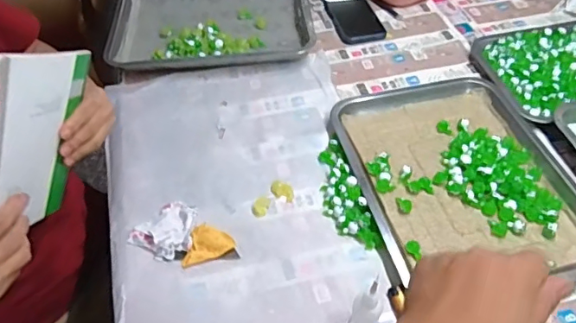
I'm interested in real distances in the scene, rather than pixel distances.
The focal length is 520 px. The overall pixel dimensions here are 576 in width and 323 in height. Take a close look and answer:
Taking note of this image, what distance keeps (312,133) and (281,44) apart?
0.743 feet

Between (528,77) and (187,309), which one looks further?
(528,77)

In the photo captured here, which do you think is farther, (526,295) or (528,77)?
(528,77)

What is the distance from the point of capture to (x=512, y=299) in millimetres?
345

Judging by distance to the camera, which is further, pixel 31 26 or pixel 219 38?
pixel 219 38

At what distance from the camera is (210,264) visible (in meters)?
0.616

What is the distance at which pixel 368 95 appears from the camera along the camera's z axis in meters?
0.809

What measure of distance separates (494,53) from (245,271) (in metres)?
0.550

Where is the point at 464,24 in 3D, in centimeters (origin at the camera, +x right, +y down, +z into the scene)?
(31.8, -24.8, 93.5)

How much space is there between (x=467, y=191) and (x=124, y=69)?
0.588 m

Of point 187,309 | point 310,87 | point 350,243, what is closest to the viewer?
point 187,309

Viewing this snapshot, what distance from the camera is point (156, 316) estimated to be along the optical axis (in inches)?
21.94

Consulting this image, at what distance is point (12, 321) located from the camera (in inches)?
26.97

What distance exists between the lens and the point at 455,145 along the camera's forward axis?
2.331ft

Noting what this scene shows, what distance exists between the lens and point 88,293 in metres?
0.746

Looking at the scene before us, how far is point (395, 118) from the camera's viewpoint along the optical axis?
0.766 metres

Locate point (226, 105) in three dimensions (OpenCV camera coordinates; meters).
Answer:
(-0.097, -0.087, 0.808)

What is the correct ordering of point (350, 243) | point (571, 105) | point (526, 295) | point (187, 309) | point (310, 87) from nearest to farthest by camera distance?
1. point (526, 295)
2. point (187, 309)
3. point (350, 243)
4. point (571, 105)
5. point (310, 87)

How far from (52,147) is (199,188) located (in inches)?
7.53

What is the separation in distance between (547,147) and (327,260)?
1.179 ft

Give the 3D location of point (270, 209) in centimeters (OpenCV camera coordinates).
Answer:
(-2.3, 6.2, 66.6)

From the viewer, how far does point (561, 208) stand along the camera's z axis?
646mm

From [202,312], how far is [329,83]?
431mm
